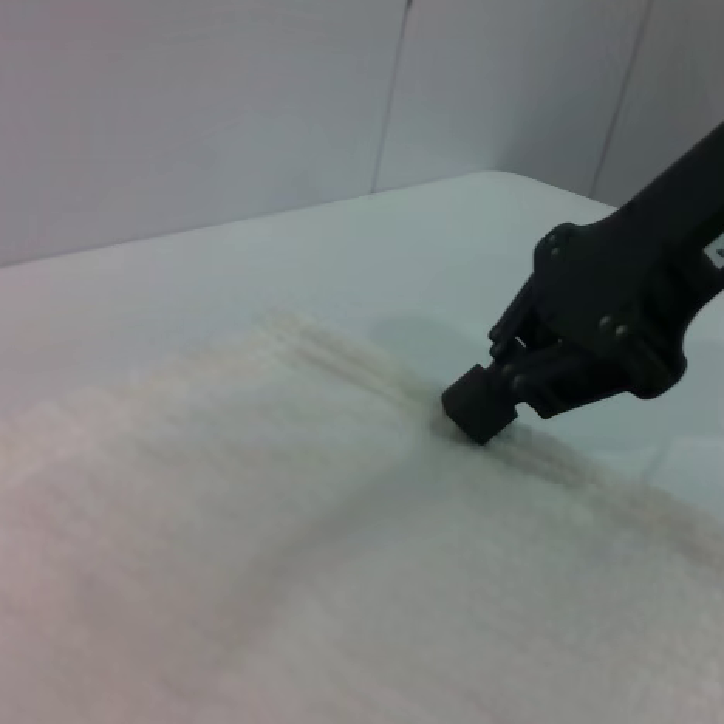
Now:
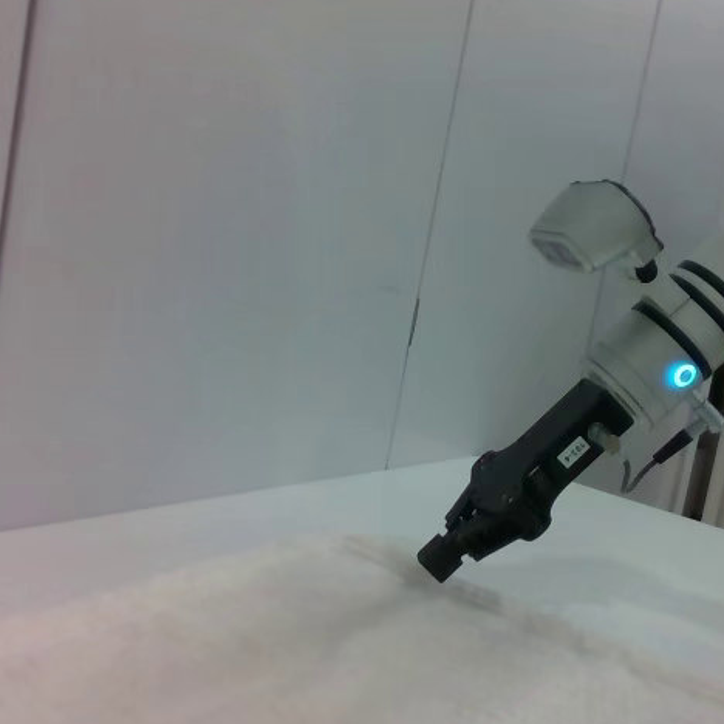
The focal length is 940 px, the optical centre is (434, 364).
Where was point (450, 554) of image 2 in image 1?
[500, 404]
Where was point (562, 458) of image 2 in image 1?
[712, 252]
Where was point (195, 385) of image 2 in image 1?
[75, 84]
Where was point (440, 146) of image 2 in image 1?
out of view
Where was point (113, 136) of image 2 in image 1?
out of view
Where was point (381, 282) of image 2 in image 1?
out of view
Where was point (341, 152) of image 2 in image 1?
out of view
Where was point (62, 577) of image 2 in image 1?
out of view
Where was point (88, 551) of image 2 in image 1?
out of view
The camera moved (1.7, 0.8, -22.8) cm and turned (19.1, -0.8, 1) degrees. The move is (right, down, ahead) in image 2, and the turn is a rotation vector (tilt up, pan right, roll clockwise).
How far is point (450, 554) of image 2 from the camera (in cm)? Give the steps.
In image 1: (500, 404)
Lens distortion: small
Without the rotation = (500, 404) rotated by (-19.1, 0.8, -1) degrees = (522, 734)
Disparity in y = 734 - 554 = 180 px
Pixels from centre = 734 - 364 = 370 px
Depth = (focal length * move down - pixels from centre * move ahead) / disparity = (940 * 0.8 - 370 * (-22.8)) / 180 = (752 - (-8436)) / 180 = 9188 / 180 = 51.0 cm
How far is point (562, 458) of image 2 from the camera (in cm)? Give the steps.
In image 1: (712, 252)
Lens distortion: small
Without the rotation = (712, 252) rotated by (-19.1, 0.8, -1) degrees = (732, 564)
Disparity in x = 732 - 562 = 170 px
Pixels from centre = 732 - 434 = 298 px
Depth = (focal length * move right - pixels from centre * move ahead) / disparity = (940 * 1.7 - 298 * (-22.8)) / 170 = (1598 - (-6794.4)) / 170 = 8392.4 / 170 = 49.4 cm
